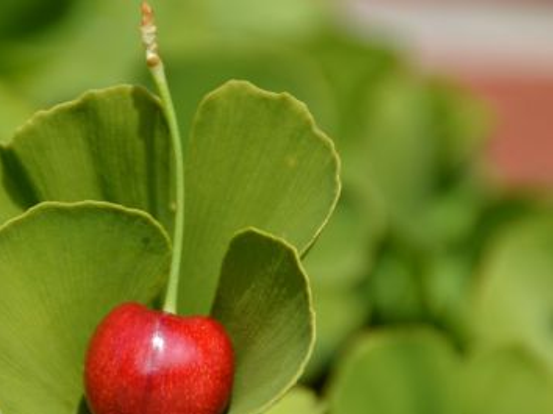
<question>Quick one: depth of the fan-shaped green leaf at (30, 177)?</question>
<answer>0.394 metres</answer>
<question>From this vantage point, how far off is the red cherry at (158, 374)?</question>
<answer>0.384 metres</answer>
<question>Depth reading at the surface at (66, 247)?</question>
<answer>0.385 metres</answer>
<question>Need depth of the green leaf cluster at (114, 247) from the camera.</question>
<answer>0.389 metres</answer>
<question>Quick one: depth of the surface at (208, 235)?</question>
<answer>0.402 metres</answer>
